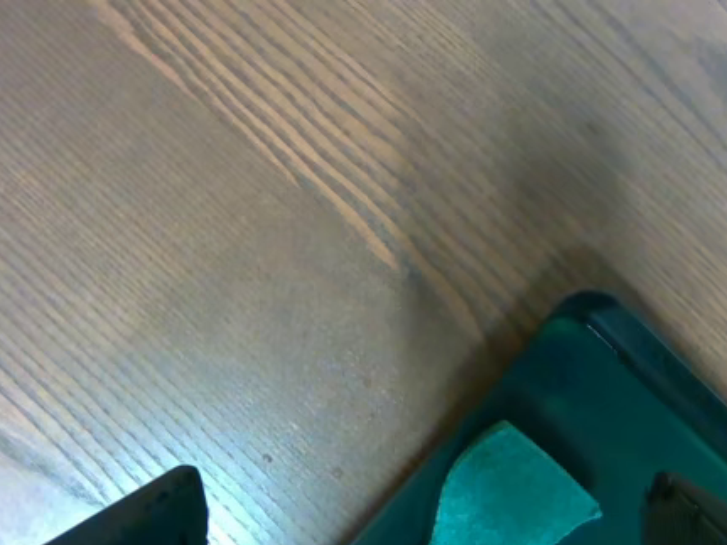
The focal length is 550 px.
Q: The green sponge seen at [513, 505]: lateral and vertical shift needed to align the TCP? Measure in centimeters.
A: right 4.2 / down 13.1
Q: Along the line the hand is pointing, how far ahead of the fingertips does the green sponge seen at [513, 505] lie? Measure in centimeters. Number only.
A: 12.3
